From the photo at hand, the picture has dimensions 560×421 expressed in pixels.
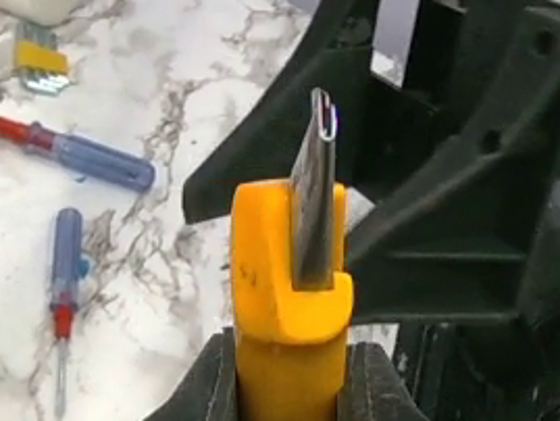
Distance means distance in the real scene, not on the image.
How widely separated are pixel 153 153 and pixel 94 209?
0.068m

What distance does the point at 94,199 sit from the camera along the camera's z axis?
53.0cm

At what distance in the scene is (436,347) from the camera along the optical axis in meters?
0.557

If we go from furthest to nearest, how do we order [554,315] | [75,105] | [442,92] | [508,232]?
[75,105] → [554,315] → [442,92] → [508,232]

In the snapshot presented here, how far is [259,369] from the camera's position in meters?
0.120

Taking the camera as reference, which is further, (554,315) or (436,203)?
(554,315)

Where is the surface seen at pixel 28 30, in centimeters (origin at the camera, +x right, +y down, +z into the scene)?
(-17.5, -12.5, 59.2)

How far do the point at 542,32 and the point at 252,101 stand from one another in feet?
1.369

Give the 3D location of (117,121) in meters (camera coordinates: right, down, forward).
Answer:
(-0.111, -0.060, 0.575)

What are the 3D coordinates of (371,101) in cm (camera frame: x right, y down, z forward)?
(3.7, -4.3, 32.7)

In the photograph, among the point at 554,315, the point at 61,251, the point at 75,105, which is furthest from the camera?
the point at 75,105

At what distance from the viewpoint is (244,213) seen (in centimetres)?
12.0

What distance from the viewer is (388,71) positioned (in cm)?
73.7

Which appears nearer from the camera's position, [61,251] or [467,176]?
[467,176]

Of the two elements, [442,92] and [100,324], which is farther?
[100,324]

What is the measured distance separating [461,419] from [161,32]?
368 millimetres

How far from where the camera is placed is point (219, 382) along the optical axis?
11.8cm

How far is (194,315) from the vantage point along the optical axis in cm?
50.6

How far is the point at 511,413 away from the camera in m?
0.539

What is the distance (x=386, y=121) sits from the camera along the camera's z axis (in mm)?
323

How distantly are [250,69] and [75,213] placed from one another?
0.219 meters

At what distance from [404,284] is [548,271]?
23.1cm

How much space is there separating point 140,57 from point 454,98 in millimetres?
378
